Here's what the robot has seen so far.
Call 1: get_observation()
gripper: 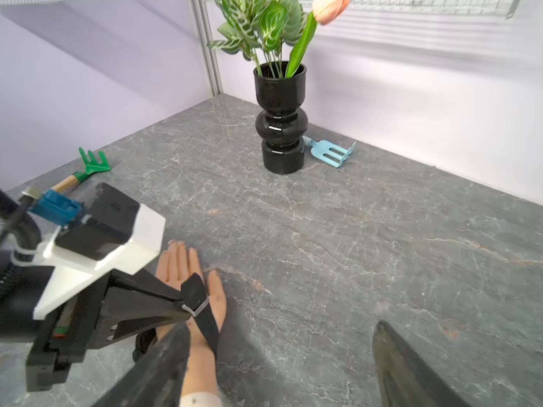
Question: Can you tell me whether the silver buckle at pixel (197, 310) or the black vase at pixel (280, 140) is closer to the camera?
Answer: silver buckle

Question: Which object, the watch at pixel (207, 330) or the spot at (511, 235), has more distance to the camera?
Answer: spot at (511, 235)

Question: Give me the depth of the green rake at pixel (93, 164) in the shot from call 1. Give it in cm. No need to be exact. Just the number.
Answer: 56

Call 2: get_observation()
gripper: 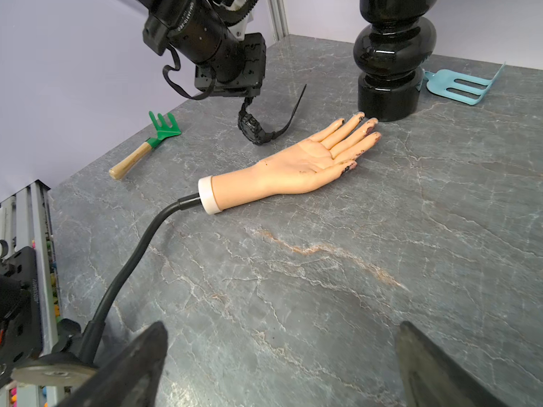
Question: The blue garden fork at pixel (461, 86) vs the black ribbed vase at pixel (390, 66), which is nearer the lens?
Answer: black ribbed vase

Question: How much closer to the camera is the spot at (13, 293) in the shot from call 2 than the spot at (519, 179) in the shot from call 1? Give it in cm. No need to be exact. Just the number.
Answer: 8

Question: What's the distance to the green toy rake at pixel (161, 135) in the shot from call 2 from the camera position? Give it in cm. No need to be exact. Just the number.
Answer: 51

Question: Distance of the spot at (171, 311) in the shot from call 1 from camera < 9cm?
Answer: No.

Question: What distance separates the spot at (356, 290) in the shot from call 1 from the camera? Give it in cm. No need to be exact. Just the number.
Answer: 32

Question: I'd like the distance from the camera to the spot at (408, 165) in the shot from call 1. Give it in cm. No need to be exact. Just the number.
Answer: 49

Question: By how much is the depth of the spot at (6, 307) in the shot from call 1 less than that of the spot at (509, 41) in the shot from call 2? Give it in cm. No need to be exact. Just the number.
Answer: 20

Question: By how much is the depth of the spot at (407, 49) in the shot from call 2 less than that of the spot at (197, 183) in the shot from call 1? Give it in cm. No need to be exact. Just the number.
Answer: 21

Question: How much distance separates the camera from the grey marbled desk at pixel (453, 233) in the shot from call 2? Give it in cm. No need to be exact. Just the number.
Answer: 24

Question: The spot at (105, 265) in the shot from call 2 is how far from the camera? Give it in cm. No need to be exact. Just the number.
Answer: 34

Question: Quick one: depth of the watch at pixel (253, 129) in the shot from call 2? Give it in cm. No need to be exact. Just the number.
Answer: 37

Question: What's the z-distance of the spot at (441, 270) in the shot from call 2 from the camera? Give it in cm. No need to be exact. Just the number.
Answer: 22

